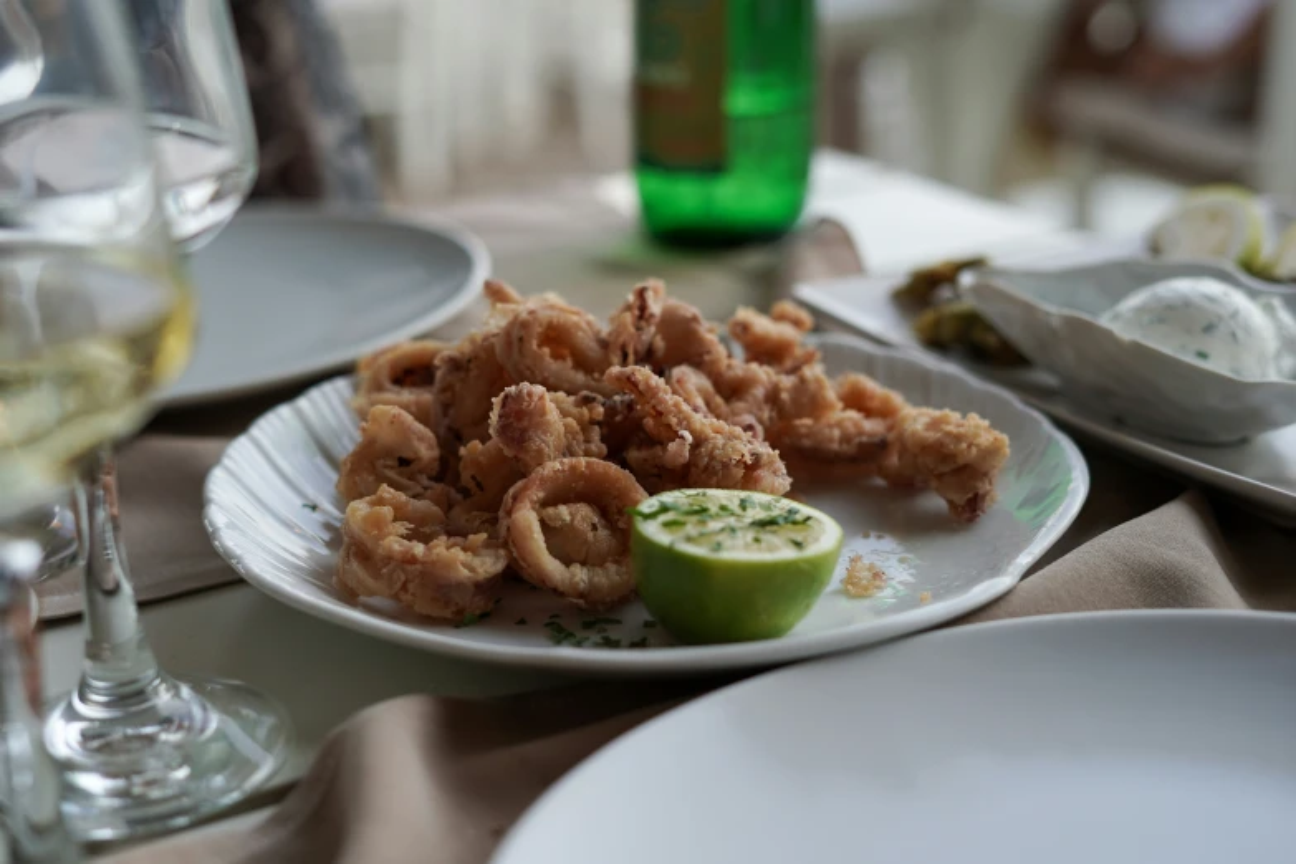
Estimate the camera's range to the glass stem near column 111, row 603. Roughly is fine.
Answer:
The range from the camera to the glass stem near column 111, row 603 is 20 inches.
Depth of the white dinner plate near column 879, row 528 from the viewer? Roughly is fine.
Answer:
In camera coordinates, the white dinner plate near column 879, row 528 has a depth of 25 inches.
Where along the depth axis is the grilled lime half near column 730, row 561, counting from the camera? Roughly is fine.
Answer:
The distance between the lens and the grilled lime half near column 730, row 561 is 21 inches.
